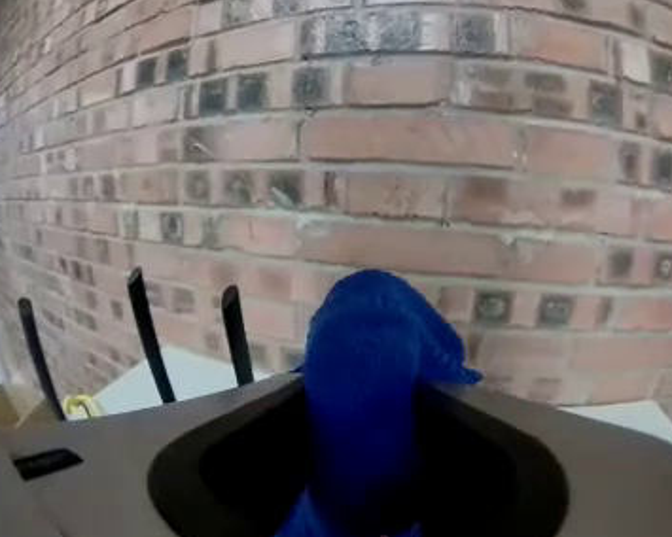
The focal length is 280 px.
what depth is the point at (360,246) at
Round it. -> I'd say 33 cm.
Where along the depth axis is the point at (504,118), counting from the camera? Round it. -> 24 cm or so.
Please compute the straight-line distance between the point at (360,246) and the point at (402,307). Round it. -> Close to 24 cm.
